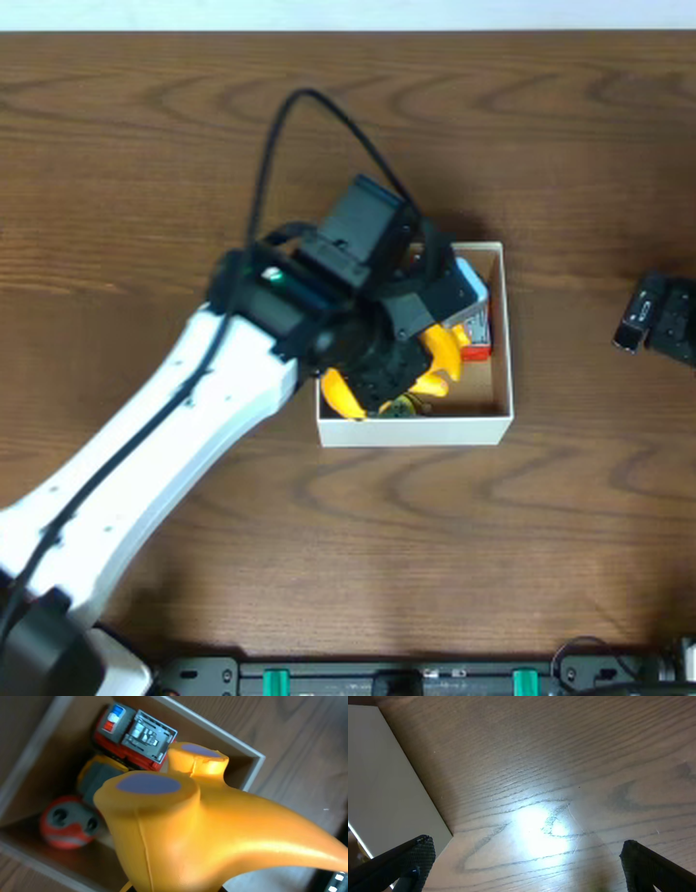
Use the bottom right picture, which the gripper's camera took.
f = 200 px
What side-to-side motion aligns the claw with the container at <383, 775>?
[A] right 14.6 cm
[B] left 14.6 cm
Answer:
[B] left 14.6 cm
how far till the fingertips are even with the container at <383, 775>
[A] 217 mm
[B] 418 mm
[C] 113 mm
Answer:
[C] 113 mm
